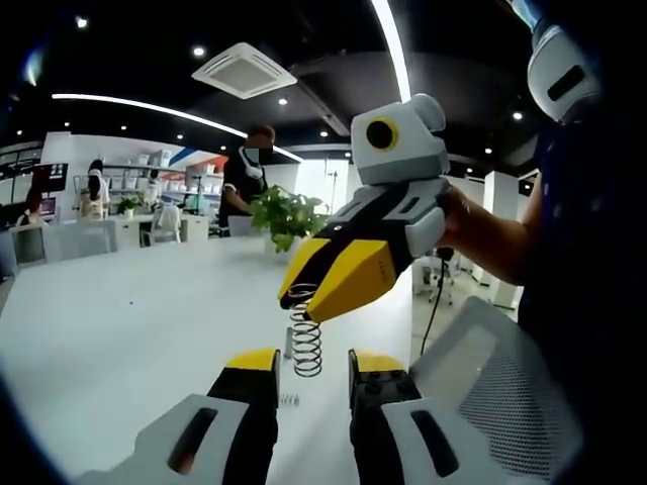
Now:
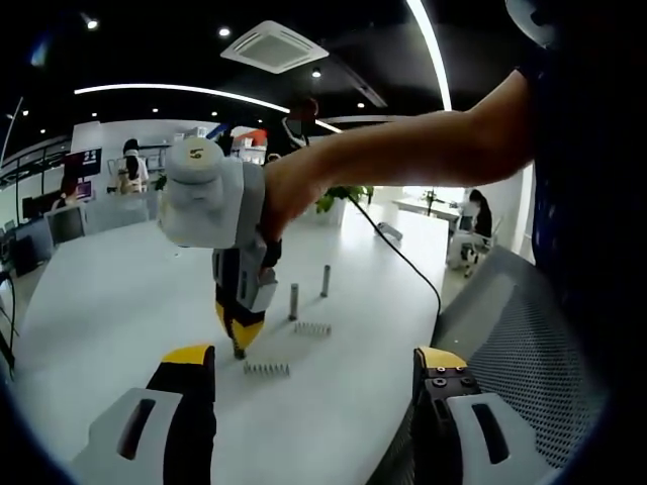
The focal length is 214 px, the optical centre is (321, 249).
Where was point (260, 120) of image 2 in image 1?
[223, 146]
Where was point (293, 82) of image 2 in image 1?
[259, 108]
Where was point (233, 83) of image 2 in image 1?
[200, 106]
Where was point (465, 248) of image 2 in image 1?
[426, 272]
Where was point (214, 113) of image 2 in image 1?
[180, 136]
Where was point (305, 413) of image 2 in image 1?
out of view
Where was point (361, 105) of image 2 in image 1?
[324, 134]
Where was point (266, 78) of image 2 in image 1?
[233, 103]
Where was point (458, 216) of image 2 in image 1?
hidden
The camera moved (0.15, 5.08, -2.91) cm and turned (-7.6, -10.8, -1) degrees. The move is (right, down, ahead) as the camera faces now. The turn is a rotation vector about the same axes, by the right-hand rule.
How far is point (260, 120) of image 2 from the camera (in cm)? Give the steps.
Same point in image 1: (223, 146)
Lens distortion: too large to triangulate
Estimated depth ~ 455.3 cm
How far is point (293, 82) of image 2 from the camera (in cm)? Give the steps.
Same point in image 1: (259, 108)
Lens distortion: too large to triangulate
Estimated depth ~ 322.6 cm
